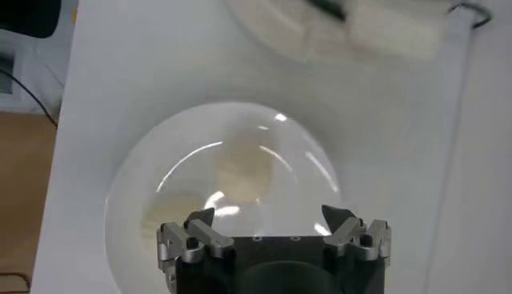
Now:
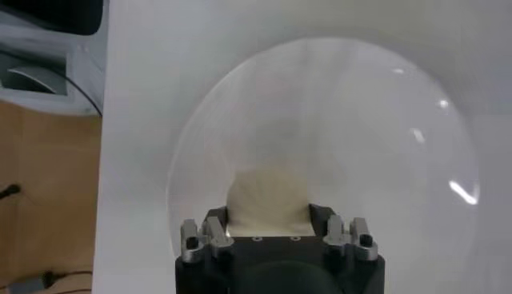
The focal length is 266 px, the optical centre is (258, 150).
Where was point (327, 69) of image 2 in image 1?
[240, 120]
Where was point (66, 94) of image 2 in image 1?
[10, 92]
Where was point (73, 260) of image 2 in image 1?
[0, 262]
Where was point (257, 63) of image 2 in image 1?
[185, 113]
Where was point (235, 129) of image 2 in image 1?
[166, 160]
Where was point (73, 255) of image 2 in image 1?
[1, 256]
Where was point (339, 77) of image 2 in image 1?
[249, 126]
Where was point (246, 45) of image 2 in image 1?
[181, 96]
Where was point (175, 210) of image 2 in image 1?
[112, 221]
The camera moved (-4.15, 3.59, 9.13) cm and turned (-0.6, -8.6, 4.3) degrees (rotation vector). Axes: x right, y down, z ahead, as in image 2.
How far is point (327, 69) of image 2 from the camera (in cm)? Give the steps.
Match in image 1: (240, 120)
Lens distortion: small
With the camera's turn undone = (240, 120) rotated by (0.6, 8.6, -4.3) degrees = (278, 117)
Shift in x = 278 - 327 = -49 px
Pixels from centre = 278 - 258 = 20 px
Depth = (focal length · move right - pixels from centre · move ahead) / shift = (266 · (-4.15) - 20 · 9.13) / (-49) = (-1103.9 - 182.6) / (-49) = -1286.5 / (-49) = 26.3 cm
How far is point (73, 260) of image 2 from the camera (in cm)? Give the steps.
Match in image 1: (0, 262)
Lens distortion: small
With the camera's turn undone = (0, 262) rotated by (0.6, 8.6, -4.3) degrees = (76, 261)
Shift in x = 76 - 73 = 3 px, too small to triangulate
Depth by eye ≈ 99.3 cm
